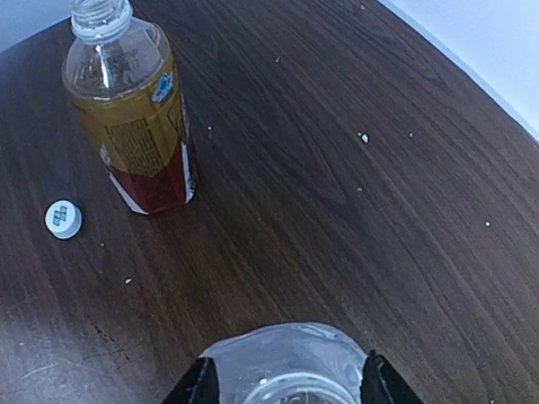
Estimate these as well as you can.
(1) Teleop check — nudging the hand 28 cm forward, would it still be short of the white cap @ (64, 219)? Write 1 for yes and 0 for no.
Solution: 0
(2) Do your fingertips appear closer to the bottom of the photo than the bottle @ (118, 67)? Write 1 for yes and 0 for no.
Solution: 1
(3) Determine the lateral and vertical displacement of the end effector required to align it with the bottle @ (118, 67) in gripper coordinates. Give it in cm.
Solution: left: 8.5 and up: 6.5
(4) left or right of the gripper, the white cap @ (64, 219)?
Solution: left
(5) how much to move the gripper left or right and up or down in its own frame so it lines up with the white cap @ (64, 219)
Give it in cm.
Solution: left: 18.0 and down: 5.8
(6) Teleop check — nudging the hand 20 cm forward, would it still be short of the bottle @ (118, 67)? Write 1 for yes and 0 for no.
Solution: 0
